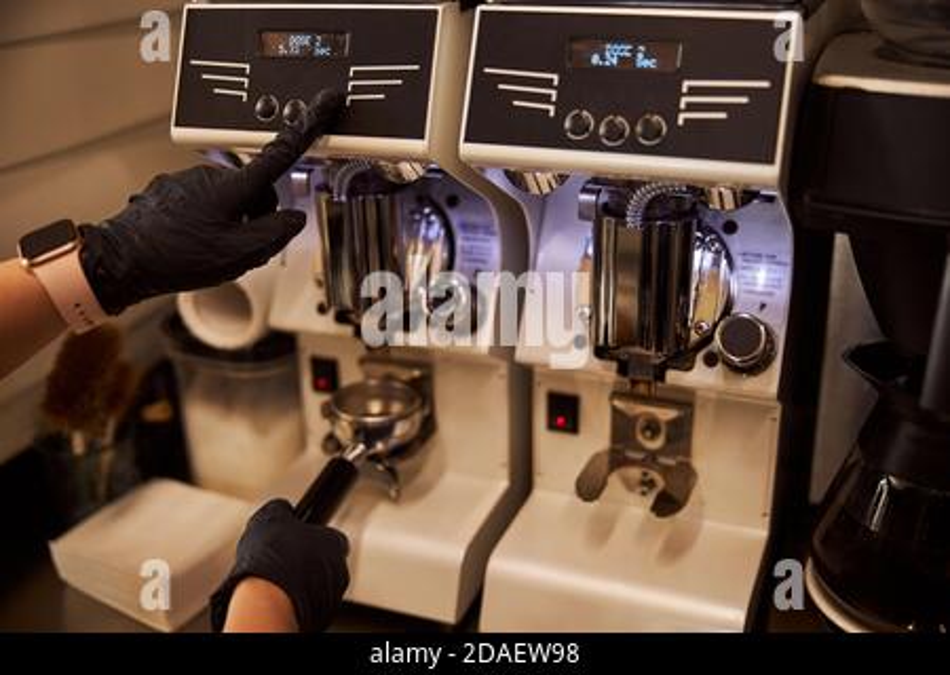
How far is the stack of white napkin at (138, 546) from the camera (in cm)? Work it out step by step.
Edges: (64, 534), (208, 606)
Physical span ~ 18.0 cm
Span in the image = sqrt((208 - 64)**2 + (606 - 534)**2) = 161 px
Focal length ~ 1060 px
Depth = focal length * physical span / span in the image = 1060 * 18.0 / 161 = 118.5 cm
